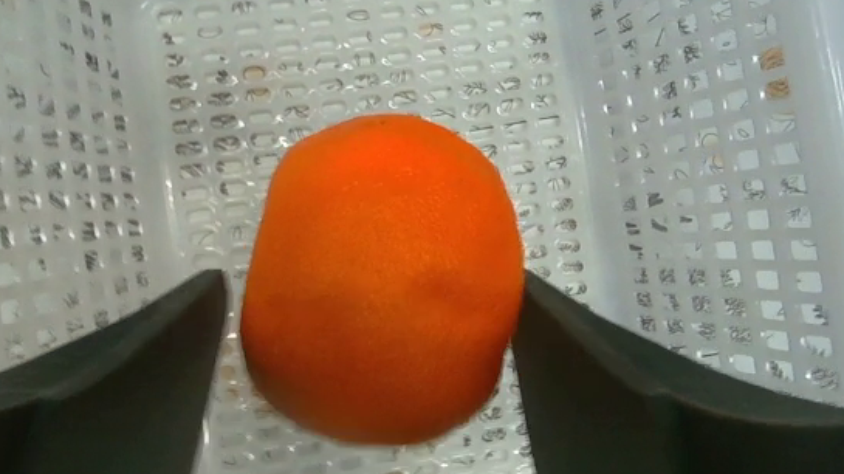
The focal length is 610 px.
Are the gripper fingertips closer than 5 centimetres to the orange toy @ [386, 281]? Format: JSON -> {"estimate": true}
